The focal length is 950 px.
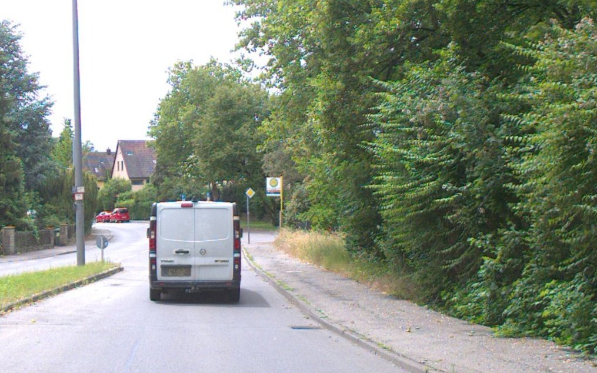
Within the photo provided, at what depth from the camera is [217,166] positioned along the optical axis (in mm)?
77993

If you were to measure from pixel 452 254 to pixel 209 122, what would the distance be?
203 ft

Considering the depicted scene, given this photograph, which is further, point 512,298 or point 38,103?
point 38,103

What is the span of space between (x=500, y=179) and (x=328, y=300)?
579 centimetres

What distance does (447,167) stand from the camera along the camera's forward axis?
1526 cm

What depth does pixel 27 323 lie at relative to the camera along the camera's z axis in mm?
14177

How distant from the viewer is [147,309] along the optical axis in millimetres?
17248

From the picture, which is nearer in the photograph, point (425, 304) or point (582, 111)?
point (582, 111)

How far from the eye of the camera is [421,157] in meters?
15.3

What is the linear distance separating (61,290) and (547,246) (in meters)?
11.7

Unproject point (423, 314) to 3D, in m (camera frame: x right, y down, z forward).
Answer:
(1.98, 1.95, 15.37)

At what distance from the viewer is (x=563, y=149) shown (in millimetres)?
10482

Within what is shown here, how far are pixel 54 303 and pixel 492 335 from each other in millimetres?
9339

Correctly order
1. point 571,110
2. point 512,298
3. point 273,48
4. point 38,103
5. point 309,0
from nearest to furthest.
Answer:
point 571,110 → point 512,298 → point 309,0 → point 273,48 → point 38,103

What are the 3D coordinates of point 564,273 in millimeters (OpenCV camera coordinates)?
(3234, 1018, 11955)

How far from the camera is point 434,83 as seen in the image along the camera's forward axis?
58.3 ft

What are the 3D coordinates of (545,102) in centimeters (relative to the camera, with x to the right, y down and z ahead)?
(296, -96, 1184)

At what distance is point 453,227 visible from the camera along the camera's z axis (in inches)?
649

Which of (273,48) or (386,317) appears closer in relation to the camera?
(386,317)

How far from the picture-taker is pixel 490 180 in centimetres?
1394

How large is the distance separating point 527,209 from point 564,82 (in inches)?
71.7

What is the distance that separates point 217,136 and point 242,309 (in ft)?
199

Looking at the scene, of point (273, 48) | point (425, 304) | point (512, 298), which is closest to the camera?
point (512, 298)
